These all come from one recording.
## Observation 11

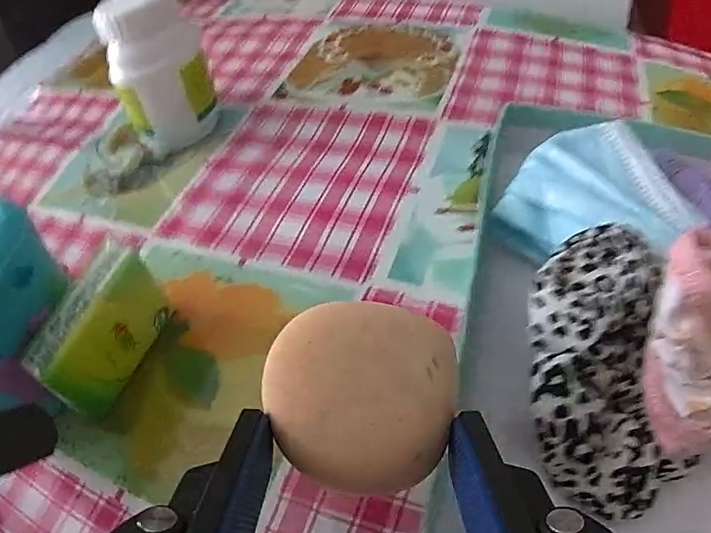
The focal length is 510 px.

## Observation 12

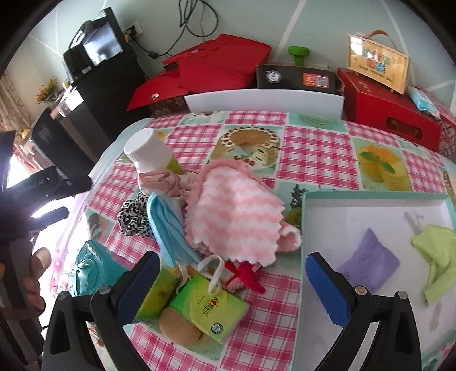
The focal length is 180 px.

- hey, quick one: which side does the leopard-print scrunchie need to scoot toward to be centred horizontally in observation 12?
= right
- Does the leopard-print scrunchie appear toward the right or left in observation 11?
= right
